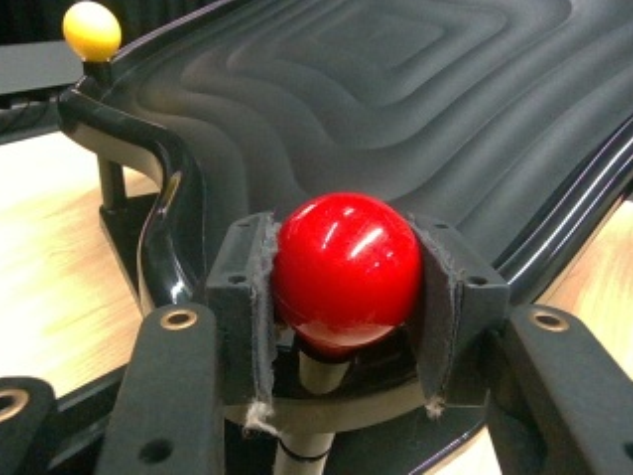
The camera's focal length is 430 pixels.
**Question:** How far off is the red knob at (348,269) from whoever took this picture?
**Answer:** 83 mm.

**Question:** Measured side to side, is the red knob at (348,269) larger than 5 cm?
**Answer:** No.

